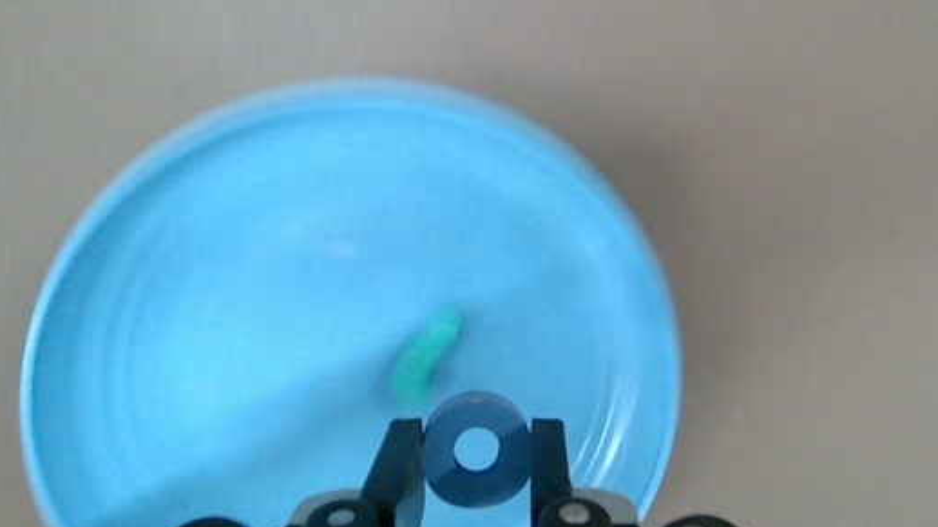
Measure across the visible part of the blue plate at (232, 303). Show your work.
True size ≈ 18.7 cm
Edge pixels: (28, 349), (662, 277)
Size in the image = √((662 − 28)² + (349 − 277)²) = 638 px
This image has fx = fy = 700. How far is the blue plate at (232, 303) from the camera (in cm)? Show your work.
Distance from the camera = focal length × true size ÷ size in the image = 700 × 18.7 ÷ 638 = 20.5 cm
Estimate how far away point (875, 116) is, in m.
0.253
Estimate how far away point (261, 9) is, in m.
0.217
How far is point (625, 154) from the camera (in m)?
0.241
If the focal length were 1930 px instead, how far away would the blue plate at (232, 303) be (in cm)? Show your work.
Distance from the camera = focal length × true size ÷ size in the image = 1930 × 18.7 ÷ 638 = 56.6 cm
